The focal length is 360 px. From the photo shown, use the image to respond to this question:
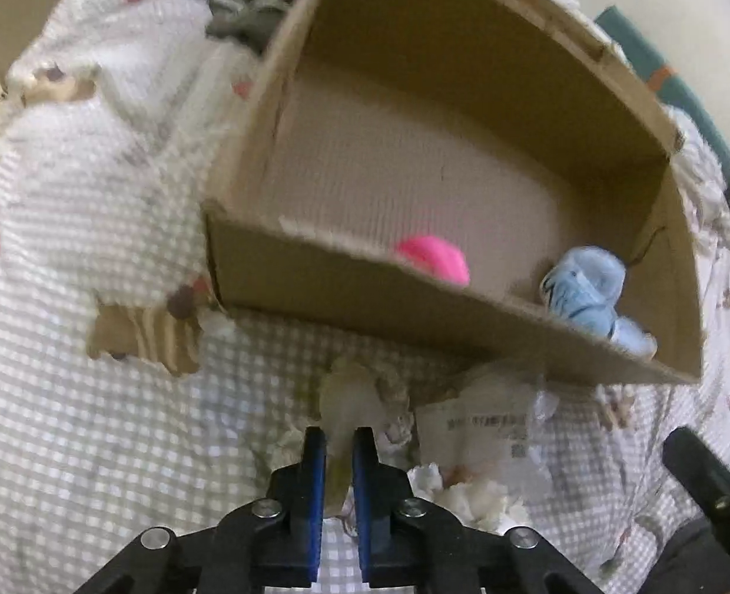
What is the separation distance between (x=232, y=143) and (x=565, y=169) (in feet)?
0.962

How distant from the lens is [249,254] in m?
0.086

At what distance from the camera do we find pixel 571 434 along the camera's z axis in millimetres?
202

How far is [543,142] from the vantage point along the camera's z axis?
24.7 cm

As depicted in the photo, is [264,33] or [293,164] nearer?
[293,164]

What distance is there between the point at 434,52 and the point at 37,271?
25.4 cm

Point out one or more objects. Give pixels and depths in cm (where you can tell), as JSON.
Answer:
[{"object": "printed label", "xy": [483, 418], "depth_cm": 14.1}, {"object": "cardboard box", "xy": [371, 300]}]

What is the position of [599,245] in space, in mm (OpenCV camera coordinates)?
(206, -51, 270)

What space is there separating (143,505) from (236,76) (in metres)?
0.249

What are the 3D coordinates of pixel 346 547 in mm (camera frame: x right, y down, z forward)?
(-6, 99, 120)

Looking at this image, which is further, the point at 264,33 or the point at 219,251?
the point at 264,33

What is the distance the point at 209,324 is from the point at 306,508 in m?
0.093

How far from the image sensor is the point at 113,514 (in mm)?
93

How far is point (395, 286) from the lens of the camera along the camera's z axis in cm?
9.2

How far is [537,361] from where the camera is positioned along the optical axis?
0.141 meters

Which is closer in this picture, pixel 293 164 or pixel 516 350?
pixel 516 350

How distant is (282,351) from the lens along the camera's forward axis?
0.153m

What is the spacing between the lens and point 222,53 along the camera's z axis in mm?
208
